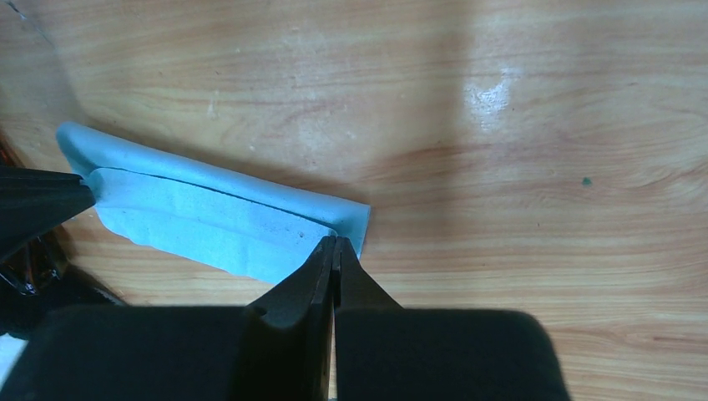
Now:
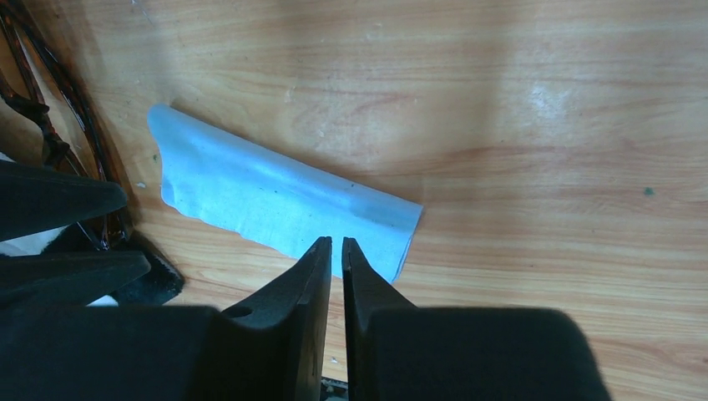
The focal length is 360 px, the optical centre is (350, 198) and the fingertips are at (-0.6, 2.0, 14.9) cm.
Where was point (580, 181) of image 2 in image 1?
[521, 176]
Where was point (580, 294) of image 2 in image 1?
[533, 287]
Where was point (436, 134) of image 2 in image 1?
[370, 140]
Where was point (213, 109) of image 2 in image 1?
[133, 130]
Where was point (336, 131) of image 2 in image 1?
[268, 144]
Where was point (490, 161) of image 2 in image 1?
[430, 163]
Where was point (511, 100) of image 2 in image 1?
[442, 99]
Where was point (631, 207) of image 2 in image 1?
[572, 198]
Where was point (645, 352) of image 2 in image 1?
[600, 337]
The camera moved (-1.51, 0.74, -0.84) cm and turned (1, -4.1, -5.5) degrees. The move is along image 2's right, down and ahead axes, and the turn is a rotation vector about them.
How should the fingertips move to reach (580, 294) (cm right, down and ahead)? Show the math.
Same point in image 1: (533, 287)
Lens distortion: small
Corrected for the turn = (533, 287) rotated by (-1, 4.1, 5.5) degrees = (557, 317)
Disparity in x = 557 - 580 = -23 px
Pixels from centre = 557 - 350 = 207 px
Depth = (focal length * move right - pixels from centre * move ahead) / disparity = (360 * (-1.51) - 207 * (-0.84)) / (-23) = (-543.6 - (-173.88)) / (-23) = -369.72 / (-23) = 16.1 cm
Right of the camera = (x - centre x) * depth / focal length = (580 - 350) * 16.1 / 360 = 10.3 cm
Down from the camera = (y - centre y) * depth / focal length = (294 - 198) * 16.1 / 360 = 4.3 cm
From the fingertips = (right, down, depth) - fingertips = (10.3, 4.3, 16.1) - (-0.6, 2.0, 14.9) = (10.9, 2.3, 1.2) cm
Would closing now pinch that exact spot? no
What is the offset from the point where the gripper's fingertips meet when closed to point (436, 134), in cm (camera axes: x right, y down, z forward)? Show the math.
Same point in image 1: (370, 140)
Lens distortion: small
Corrected for the turn = (370, 140) rotated by (-1, 4.1, 5.5) degrees = (401, 149)
Disparity in x = 401 - 436 = -35 px
Pixels from centre = 401 - 350 = 51 px
Depth = (focal length * move right - pixels from centre * move ahead) / disparity = (360 * (-1.51) - 51 * (-0.84)) / (-35) = (-543.6 - (-42.84)) / (-35) = -500.76 / (-35) = 14.3 cm
Right of the camera = (x - centre x) * depth / focal length = (436 - 350) * 14.3 / 360 = 3.4 cm
Down from the camera = (y - centre y) * depth / focal length = (134 - 198) * 14.3 / 360 = -2.5 cm
From the fingertips = (right, down, depth) - fingertips = (3.4, -2.5, 14.3) - (-0.6, 2.0, 14.9) = (4.0, -4.5, -0.6) cm
Would closing now pinch that exact spot? no
